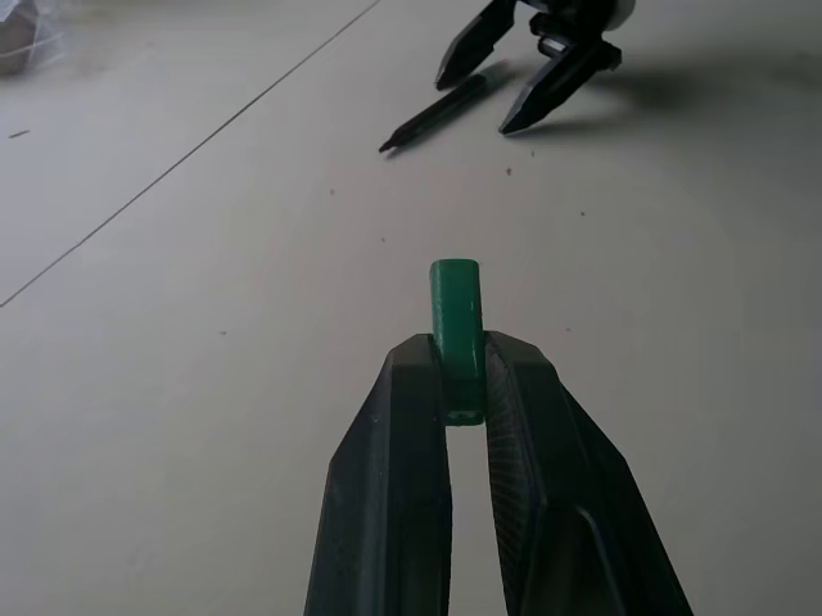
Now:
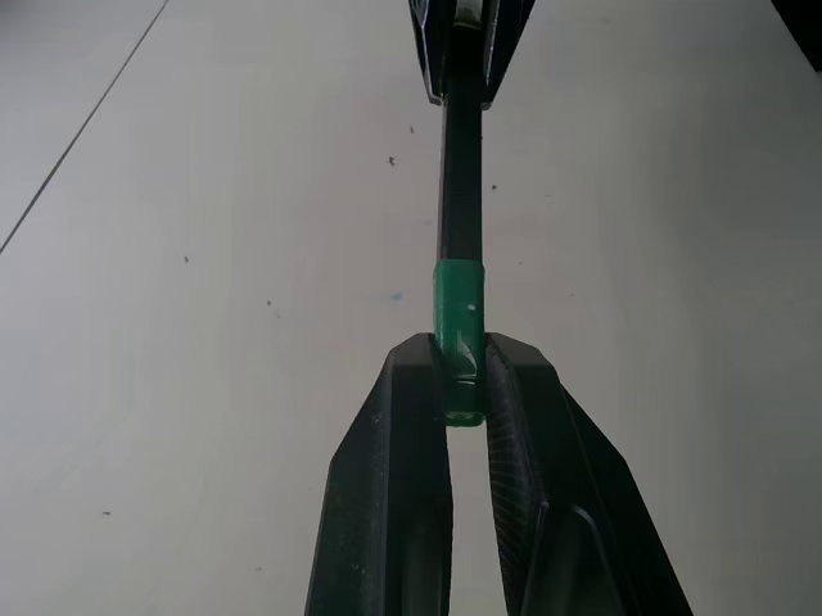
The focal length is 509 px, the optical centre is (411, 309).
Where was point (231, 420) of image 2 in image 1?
[342, 295]
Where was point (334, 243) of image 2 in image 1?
[453, 206]
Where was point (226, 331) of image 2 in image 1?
[356, 239]
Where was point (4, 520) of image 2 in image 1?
[175, 304]
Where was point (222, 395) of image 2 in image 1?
[341, 278]
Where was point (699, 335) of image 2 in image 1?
[705, 354]
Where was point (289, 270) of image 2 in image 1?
[414, 214]
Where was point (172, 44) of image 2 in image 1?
[375, 33]
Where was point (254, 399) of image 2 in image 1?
[362, 287]
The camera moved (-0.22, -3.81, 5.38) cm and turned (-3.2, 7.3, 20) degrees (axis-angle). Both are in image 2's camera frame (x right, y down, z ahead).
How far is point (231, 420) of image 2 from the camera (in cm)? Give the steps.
Same point in image 1: (342, 295)
Lens distortion: small
Corrected for the turn = (342, 295) rotated by (3.2, -7.3, -20) degrees = (270, 303)
Shift in y = 303 - 420 = -117 px
Pixels from centre = 303 - 309 = -6 px
Depth = (focal length · move down - pixels from centre · move ahead) / shift = (509 · (-3.81) - (-6) · 5.38) / (-117) = (-1939.29 - (-32.28)) / (-117) = -1907.01 / (-117) = 16.3 cm
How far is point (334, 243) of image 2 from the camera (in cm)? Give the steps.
Same point in image 1: (453, 206)
Lens distortion: small
Corrected for the turn = (453, 206) rotated by (3.2, -7.3, -20) degrees = (346, 179)
Shift in y = 179 - 243 = -64 px
Pixels from centre = 179 - 309 = -130 px
Depth = (focal length · move down - pixels from centre · move ahead) / shift = (509 · (-3.81) - (-130) · 5.38) / (-64) = (-1939.29 - (-699.4)) / (-64) = -1239.89 / (-64) = 19.4 cm
